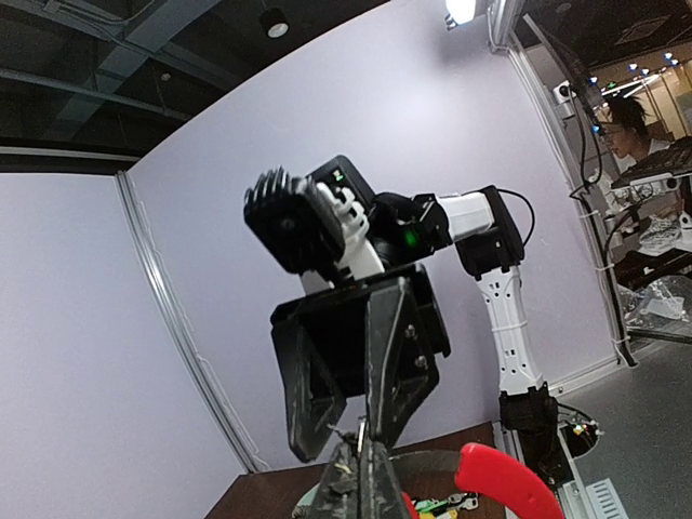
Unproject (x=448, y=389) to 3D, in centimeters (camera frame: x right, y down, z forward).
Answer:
(19.7, 25.8, 74.1)

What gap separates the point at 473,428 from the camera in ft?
2.320

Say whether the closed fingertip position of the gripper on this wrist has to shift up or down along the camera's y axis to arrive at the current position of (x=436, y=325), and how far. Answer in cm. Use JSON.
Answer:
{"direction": "up", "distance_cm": 2.0}

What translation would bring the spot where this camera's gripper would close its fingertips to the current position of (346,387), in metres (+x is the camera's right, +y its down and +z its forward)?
(-0.007, 0.021, 0.126)

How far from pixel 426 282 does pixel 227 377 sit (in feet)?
2.821

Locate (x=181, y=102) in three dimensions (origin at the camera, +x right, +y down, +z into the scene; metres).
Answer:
(-1.606, -1.536, 2.828)

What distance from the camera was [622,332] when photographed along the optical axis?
630mm

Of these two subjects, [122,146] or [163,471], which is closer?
[163,471]

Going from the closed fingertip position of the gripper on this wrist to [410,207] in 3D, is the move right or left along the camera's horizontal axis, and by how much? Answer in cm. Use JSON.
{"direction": "right", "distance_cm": 4.5}

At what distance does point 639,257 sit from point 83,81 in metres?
3.328

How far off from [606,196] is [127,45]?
8.786ft

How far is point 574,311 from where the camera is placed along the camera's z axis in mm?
675

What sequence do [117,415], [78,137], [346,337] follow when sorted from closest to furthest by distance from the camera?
[346,337], [117,415], [78,137]

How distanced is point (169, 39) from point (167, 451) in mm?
2542

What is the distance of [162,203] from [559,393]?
1076mm

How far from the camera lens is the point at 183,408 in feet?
2.747

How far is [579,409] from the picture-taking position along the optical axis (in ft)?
1.893

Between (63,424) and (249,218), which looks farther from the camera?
(63,424)

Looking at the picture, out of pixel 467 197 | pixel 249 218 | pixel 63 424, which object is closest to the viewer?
pixel 249 218

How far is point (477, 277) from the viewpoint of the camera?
0.529 meters

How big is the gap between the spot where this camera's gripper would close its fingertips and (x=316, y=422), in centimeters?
8.9

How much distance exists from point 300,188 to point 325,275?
0.063m

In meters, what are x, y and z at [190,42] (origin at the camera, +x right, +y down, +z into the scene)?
(-1.303, -1.786, 2.276)

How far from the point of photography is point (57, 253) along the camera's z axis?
0.641m

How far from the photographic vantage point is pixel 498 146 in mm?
662

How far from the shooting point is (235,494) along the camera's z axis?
0.790 metres

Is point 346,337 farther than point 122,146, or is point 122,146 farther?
point 122,146
